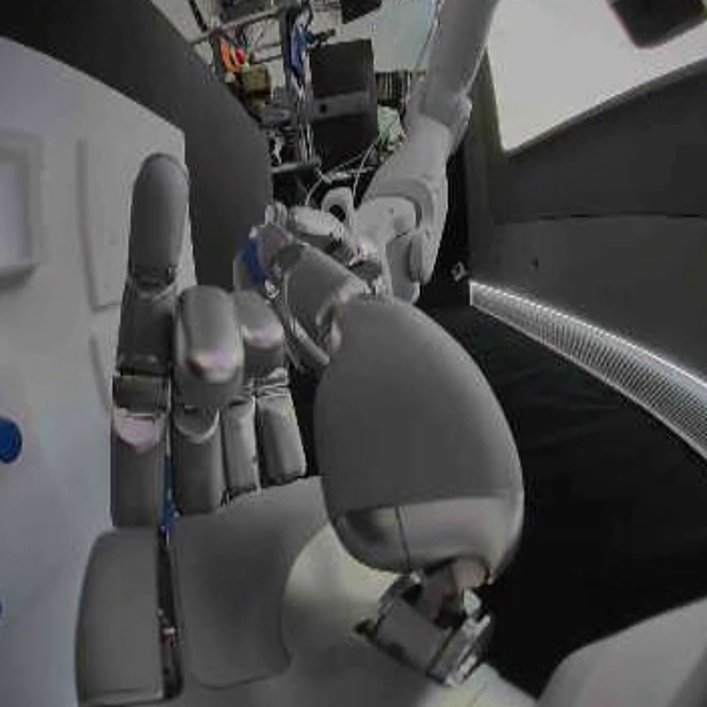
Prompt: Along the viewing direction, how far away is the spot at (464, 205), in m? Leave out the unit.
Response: 2.975

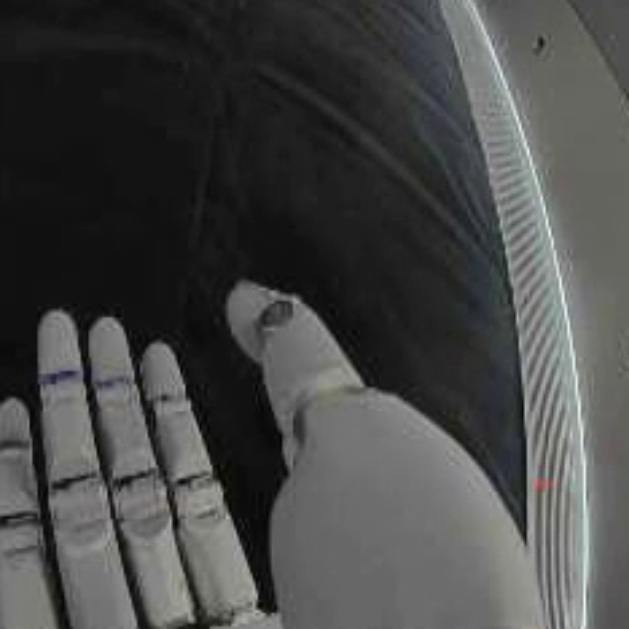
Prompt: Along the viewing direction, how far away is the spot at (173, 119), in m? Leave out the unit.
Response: 0.673

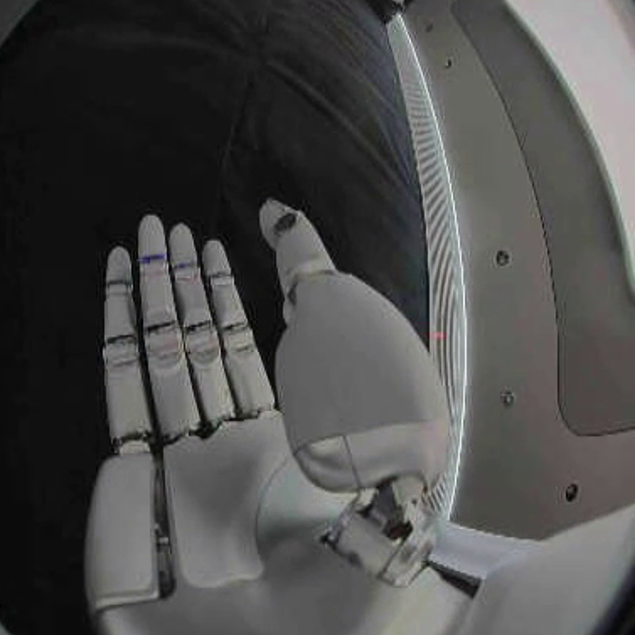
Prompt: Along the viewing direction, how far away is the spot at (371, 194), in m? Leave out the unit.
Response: 1.094

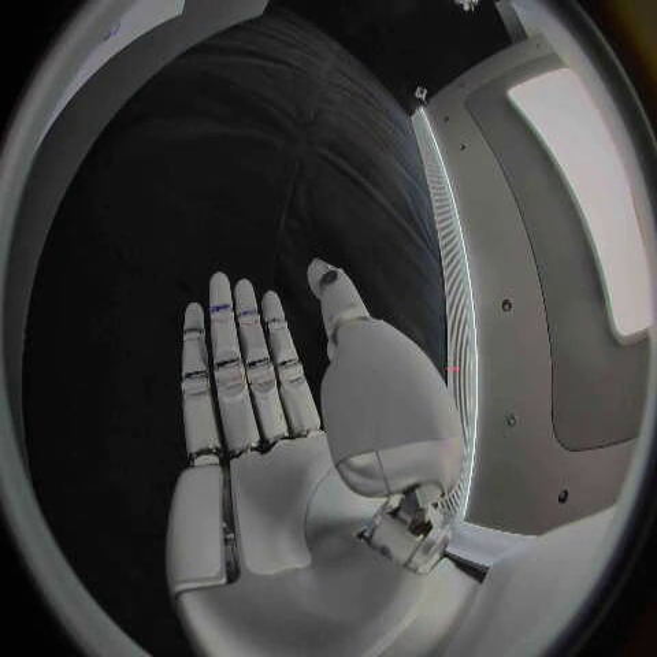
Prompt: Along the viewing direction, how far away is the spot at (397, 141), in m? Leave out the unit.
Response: 1.515

